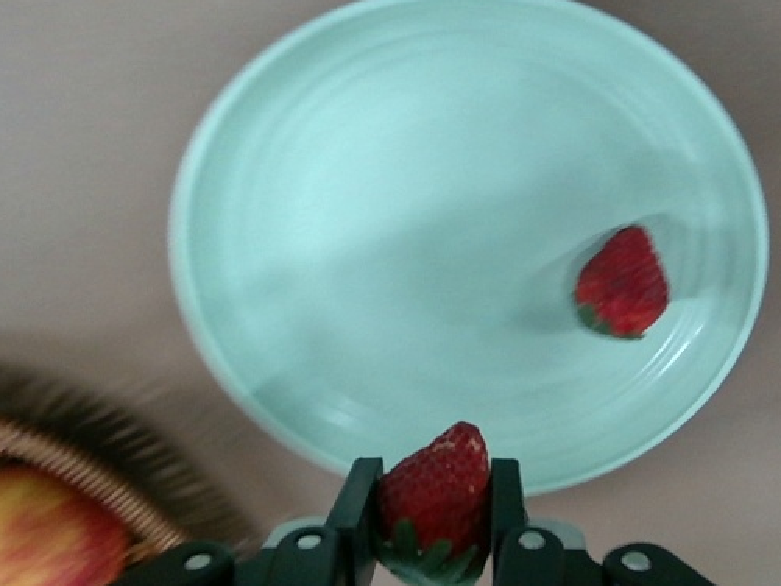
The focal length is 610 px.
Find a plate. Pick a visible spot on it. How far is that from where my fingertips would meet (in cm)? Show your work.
Where the fingertips would meet: pixel (434, 493), depth ≈ 16.4 cm
Plate: pixel (399, 189), depth ≈ 21.1 cm
Forward = object depth − fingertip depth = 21.1 − 16.4 = 4.7 cm
Right of the fingertips ≈ -1.5 cm
Down from the fingertips ≈ -8.9 cm
Total distance = √(forward² + right² + down²) = √(4.7² + (-1.5)² + (-8.9)²) = 10.2 cm
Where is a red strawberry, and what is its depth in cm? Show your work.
Location: (621, 289)
Opposite edges: (590, 325), (655, 255)
Size in pixels = √((655 − 590)² + (325 − 255)²) = 96 px
True size ≈ 3.3 cm
Distance = focal length × true size / size in pixels = 610 × 3.3 / 96 = 21.0 cm
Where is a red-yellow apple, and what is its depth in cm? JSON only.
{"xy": [47, 546], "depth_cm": 23.2}
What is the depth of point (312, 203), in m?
0.21
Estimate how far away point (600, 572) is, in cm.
11.3
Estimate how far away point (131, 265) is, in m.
0.23
